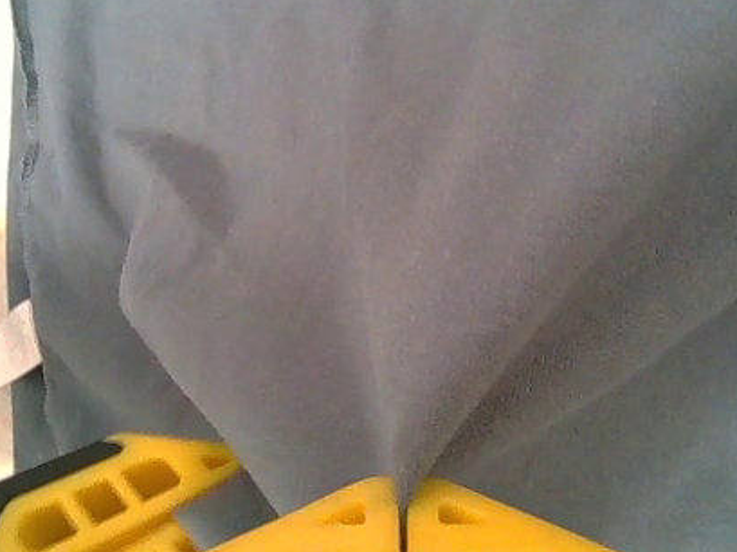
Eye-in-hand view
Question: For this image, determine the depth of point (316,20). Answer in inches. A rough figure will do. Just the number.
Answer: 10

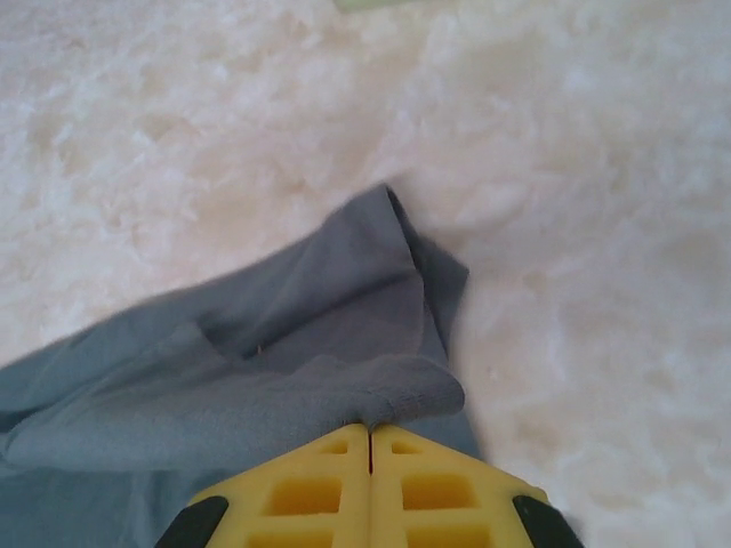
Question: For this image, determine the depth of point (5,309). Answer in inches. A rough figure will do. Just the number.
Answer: 14

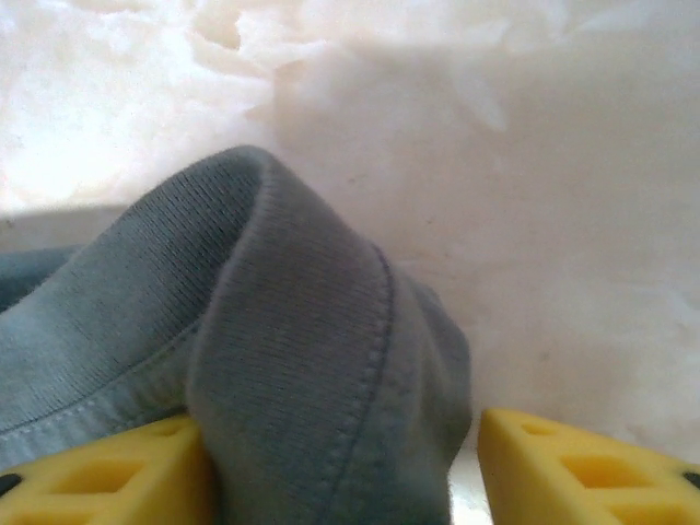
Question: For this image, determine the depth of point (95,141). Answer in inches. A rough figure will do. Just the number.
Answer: 5

